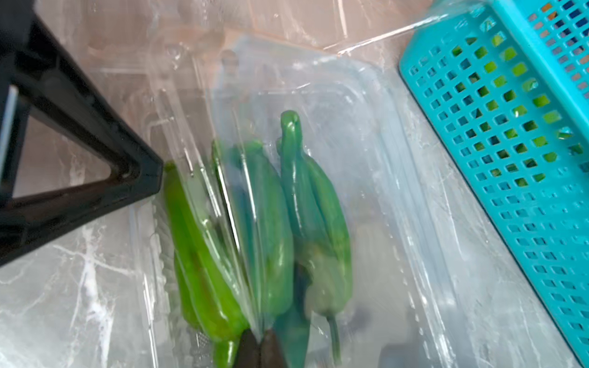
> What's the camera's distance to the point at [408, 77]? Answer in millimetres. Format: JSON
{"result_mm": 281}
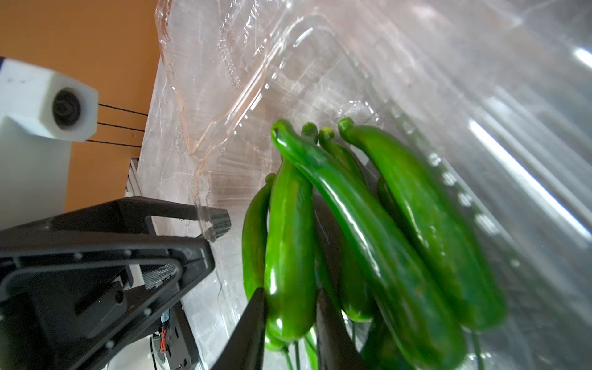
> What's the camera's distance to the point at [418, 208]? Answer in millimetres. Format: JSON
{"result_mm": 80}
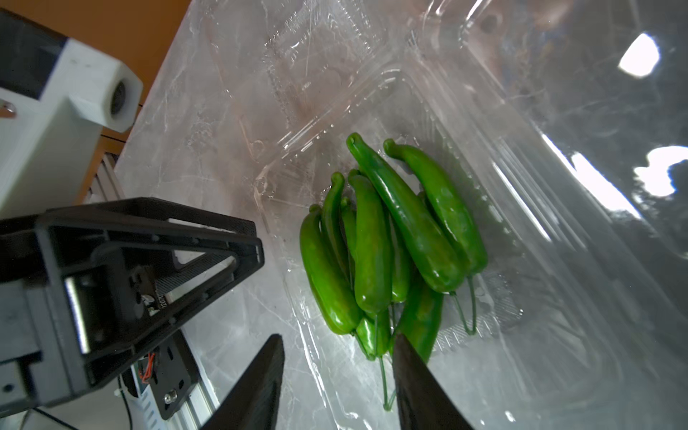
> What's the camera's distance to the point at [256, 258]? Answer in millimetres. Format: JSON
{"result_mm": 135}
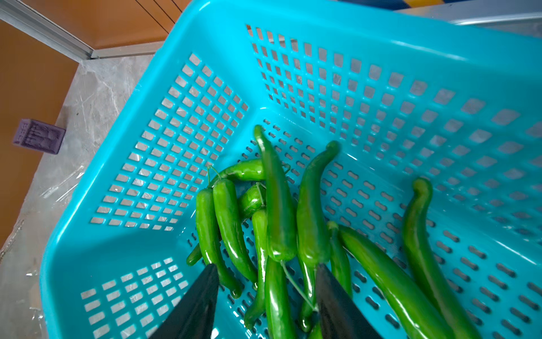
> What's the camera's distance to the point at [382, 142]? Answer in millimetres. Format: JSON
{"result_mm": 136}
